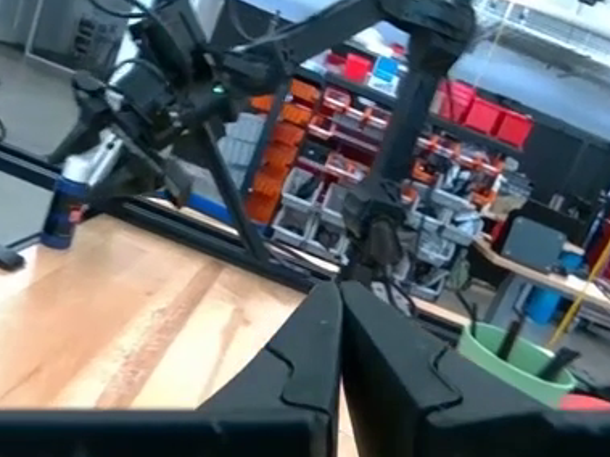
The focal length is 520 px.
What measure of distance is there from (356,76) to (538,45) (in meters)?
2.979

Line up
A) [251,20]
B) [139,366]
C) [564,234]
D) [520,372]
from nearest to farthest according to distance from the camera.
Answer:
[520,372] → [139,366] → [564,234] → [251,20]

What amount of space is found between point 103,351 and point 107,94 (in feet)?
0.896

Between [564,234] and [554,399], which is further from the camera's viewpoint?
[564,234]

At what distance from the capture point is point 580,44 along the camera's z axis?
4.322 meters

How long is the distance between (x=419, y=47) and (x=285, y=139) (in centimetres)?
194.5

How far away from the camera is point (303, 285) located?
0.699m

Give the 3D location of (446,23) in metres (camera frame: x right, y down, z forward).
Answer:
(0.168, -0.244, 0.619)

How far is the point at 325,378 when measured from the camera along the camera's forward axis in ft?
0.215

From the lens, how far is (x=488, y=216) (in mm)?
2335

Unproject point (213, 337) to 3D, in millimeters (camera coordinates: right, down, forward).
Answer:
(-88, 104, 503)

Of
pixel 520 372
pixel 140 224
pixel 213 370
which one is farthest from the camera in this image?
pixel 140 224

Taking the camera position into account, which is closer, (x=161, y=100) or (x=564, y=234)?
(x=161, y=100)

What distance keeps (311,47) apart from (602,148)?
4521 mm

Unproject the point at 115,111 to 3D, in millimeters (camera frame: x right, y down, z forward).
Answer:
(-201, -123, 541)

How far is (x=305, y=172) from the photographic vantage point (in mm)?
2424

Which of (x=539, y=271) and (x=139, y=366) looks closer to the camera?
(x=139, y=366)

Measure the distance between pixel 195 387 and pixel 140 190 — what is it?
0.811ft

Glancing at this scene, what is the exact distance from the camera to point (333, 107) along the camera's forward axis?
2.315 meters

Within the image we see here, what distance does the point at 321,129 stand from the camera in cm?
237.8

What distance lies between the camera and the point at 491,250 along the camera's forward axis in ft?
7.325

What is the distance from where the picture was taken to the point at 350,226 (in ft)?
2.299

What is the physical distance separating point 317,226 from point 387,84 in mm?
680
